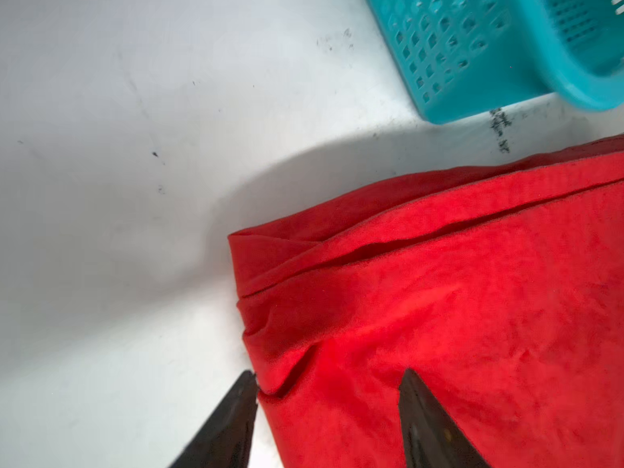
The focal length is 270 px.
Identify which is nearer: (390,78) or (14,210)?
(14,210)

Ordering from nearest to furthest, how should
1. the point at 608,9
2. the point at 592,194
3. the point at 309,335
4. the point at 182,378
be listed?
1. the point at 309,335
2. the point at 182,378
3. the point at 592,194
4. the point at 608,9

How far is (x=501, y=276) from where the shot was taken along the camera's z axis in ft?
0.532

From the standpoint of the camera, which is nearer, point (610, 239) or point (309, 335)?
point (309, 335)

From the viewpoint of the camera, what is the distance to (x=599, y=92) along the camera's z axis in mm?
96

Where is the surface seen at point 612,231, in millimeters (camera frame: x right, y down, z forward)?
(218, -2, 183)

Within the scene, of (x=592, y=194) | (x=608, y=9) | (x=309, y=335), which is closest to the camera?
(x=309, y=335)

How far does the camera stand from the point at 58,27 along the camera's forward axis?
0.468 ft

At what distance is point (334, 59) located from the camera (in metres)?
0.182

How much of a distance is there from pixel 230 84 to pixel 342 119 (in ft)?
0.238

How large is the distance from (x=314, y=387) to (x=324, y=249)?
6.6 centimetres

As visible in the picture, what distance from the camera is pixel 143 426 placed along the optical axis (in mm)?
139

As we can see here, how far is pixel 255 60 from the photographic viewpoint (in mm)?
168

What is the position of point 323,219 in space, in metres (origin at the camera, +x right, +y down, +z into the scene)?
(0.007, -0.007, 0.149)

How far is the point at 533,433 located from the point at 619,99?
0.181 m

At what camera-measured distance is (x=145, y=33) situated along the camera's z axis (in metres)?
0.153

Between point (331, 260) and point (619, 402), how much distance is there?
24.3cm

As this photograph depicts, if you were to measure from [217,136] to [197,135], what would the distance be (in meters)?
0.011

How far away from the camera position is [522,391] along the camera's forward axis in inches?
6.54

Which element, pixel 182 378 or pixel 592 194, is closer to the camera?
pixel 182 378

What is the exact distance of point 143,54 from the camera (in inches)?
5.98

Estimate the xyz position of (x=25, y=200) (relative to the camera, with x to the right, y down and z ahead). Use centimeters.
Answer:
(-13.3, -1.5, 13.4)

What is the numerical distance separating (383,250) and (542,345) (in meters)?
0.136
